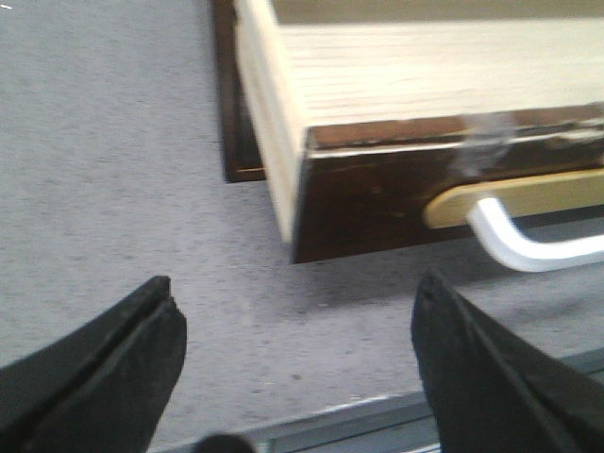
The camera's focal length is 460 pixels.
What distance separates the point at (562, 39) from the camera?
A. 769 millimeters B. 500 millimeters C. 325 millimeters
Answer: C
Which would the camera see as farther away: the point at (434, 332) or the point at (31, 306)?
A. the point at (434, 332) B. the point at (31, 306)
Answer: B
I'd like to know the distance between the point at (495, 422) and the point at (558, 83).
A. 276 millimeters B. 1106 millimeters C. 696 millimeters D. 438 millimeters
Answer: A
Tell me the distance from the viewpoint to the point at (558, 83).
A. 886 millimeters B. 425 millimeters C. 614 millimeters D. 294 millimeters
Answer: D
